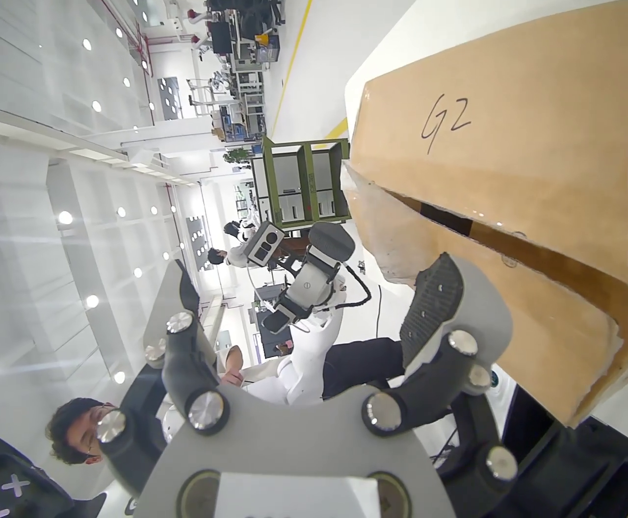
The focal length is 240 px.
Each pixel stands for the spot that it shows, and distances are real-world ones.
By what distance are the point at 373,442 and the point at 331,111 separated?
2548 mm

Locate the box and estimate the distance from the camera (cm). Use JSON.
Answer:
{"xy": [515, 162], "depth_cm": 12.6}

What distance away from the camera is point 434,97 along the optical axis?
0.593 feet

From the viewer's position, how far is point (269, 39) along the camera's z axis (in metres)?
3.635

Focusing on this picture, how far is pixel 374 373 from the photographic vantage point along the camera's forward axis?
988 millimetres

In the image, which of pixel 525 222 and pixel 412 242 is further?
pixel 412 242

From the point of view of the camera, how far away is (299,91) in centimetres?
306.3

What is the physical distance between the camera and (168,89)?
214.97 inches

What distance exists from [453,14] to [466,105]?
11.48 inches

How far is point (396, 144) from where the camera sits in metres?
0.230

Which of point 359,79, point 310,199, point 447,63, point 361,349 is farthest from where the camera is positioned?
point 310,199

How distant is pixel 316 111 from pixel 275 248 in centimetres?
269.3

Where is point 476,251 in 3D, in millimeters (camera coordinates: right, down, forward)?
(127, 0, 161)

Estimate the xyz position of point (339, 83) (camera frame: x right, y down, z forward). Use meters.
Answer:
(0.342, -1.425, 1.923)

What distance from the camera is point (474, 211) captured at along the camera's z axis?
15.4cm

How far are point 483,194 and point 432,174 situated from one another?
1.92 inches

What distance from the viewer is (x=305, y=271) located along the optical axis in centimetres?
31.9

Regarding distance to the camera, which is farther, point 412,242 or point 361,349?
point 361,349
